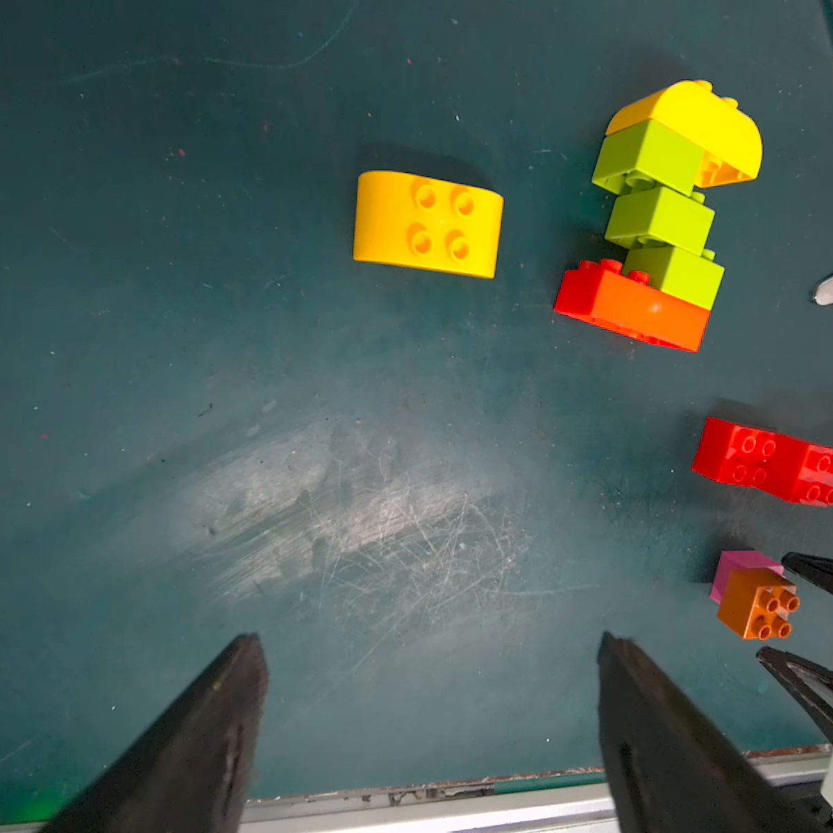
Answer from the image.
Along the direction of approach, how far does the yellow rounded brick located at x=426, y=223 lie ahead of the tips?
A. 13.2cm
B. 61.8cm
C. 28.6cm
A

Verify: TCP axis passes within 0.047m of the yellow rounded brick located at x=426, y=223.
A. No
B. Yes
A

